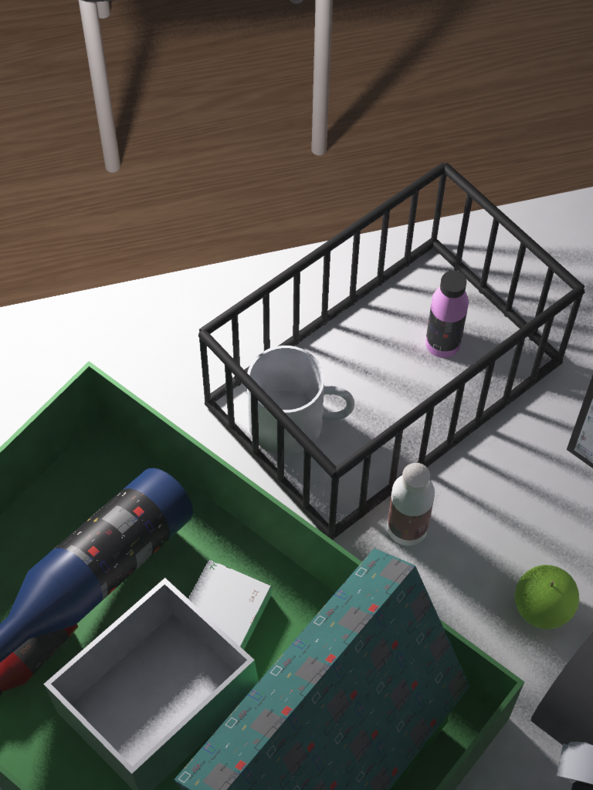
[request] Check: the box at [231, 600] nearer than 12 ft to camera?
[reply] Yep
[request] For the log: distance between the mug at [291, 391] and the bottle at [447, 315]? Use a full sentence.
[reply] In the real scene, the mug at [291, 391] and the bottle at [447, 315] are separated by 0.7 ft, point to point.
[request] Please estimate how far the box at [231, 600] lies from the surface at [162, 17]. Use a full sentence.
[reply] From the box at [231, 600] to the surface at [162, 17] it is 5.3 ft.
